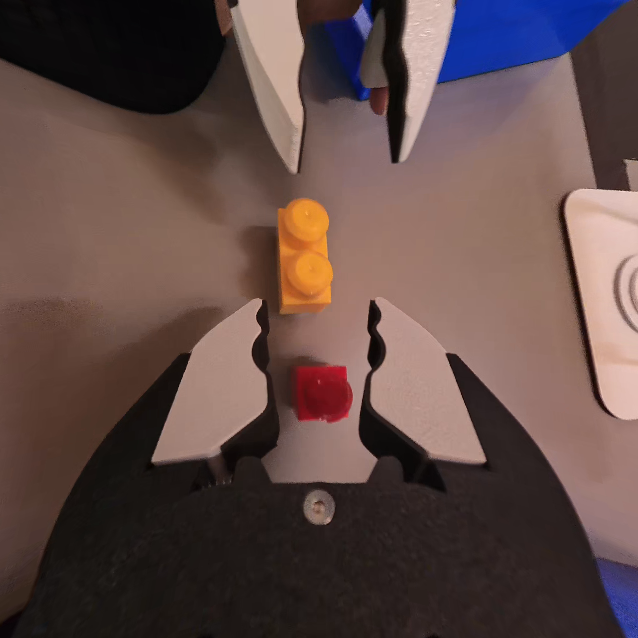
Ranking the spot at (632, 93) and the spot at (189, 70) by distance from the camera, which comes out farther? spot at (632, 93)
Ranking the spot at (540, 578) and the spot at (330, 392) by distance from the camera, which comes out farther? spot at (330, 392)
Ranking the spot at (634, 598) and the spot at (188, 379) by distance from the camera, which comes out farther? spot at (634, 598)
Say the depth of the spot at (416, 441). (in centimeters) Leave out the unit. 6.5
